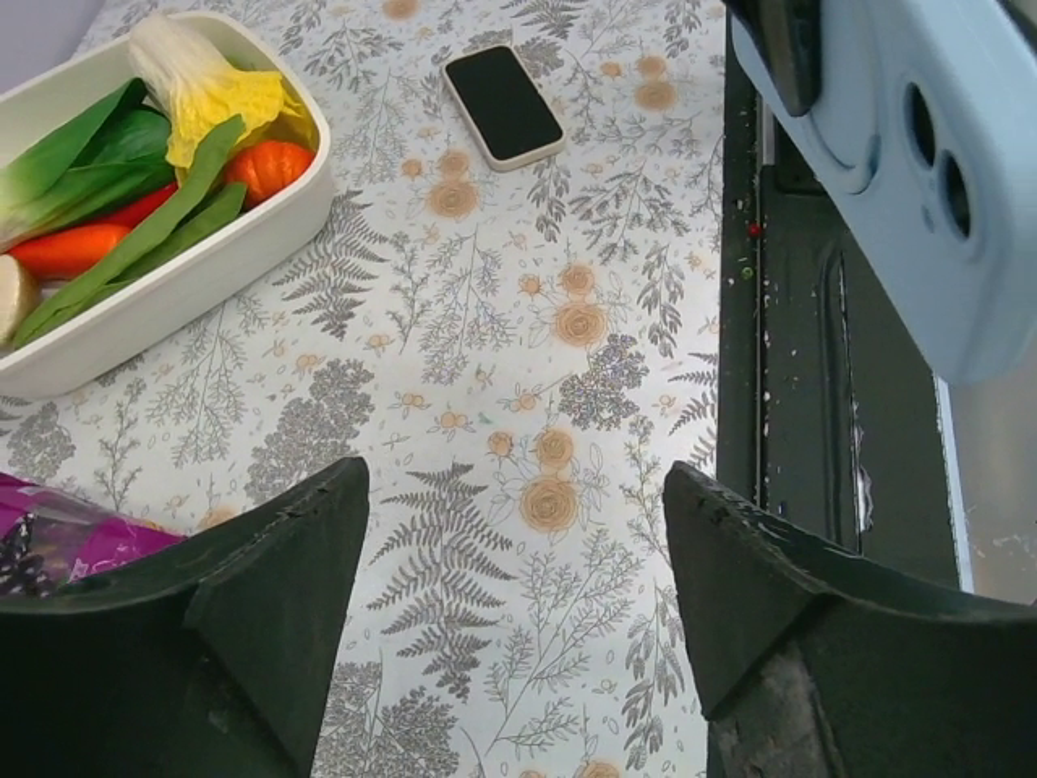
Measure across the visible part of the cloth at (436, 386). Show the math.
Physical size: about 49.3 cm
Opposite edges: (98, 380), (715, 392)
Size in pixels = sqrt((715 - 98)^2 + (392 - 380)^2) = 617 px
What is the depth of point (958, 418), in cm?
44.2
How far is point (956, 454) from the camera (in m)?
0.431
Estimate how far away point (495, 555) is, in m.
0.430
